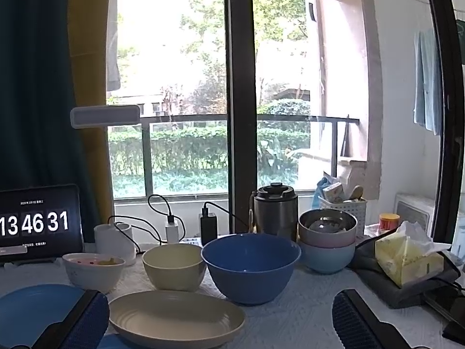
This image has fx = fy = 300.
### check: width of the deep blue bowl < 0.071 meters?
no

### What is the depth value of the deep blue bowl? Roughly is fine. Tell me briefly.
Looks like 0.55 meters.

